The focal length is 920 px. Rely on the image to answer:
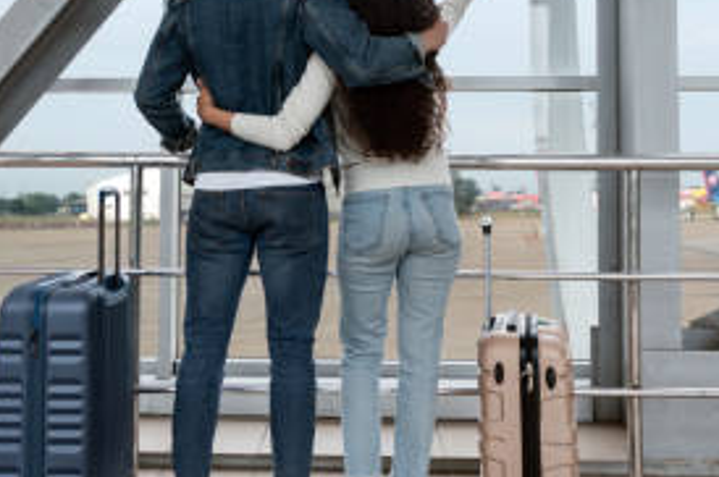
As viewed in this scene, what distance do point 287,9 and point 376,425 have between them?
939 mm

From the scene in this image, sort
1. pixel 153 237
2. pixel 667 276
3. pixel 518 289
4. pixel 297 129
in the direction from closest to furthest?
1. pixel 297 129
2. pixel 667 276
3. pixel 153 237
4. pixel 518 289

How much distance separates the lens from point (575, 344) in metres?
3.82

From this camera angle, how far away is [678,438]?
2949mm

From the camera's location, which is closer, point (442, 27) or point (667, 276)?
point (442, 27)

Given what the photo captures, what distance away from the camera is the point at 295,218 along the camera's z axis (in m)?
1.95

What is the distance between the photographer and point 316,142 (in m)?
1.97

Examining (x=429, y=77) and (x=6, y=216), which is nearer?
(x=429, y=77)

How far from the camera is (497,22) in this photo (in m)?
3.73

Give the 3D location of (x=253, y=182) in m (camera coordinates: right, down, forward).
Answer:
(-0.23, -0.12, 1.93)

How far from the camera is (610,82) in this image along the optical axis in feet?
11.5

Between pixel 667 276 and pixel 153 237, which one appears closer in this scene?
pixel 667 276

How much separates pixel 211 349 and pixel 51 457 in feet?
1.32

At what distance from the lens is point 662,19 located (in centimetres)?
310

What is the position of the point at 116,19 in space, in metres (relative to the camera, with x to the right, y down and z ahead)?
(-0.99, -0.89, 3.62)

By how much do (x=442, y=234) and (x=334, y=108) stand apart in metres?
0.36

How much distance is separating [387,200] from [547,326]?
500 mm

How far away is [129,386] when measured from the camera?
2.37 m

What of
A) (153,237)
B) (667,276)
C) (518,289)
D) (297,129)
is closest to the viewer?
(297,129)

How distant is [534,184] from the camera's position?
12.7 ft

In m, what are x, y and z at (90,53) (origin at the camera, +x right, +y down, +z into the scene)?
(-1.08, -0.74, 3.55)

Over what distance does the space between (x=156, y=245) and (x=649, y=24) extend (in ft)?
6.40

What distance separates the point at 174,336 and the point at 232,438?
0.57m
